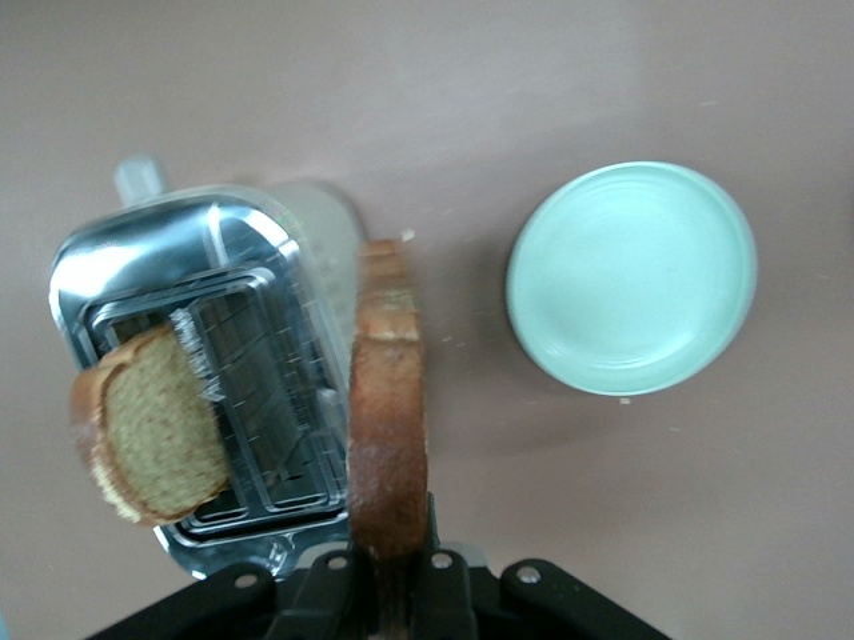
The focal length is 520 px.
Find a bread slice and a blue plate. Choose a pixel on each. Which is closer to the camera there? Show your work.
Bread slice: pixel (147, 434), depth ≈ 28.1 cm
Blue plate: pixel (633, 270), depth ≈ 44.4 cm
Compare the depths: 28.1 < 44.4
Answer: bread slice
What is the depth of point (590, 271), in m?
0.45
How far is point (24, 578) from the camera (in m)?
0.58
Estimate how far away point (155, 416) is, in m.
0.29
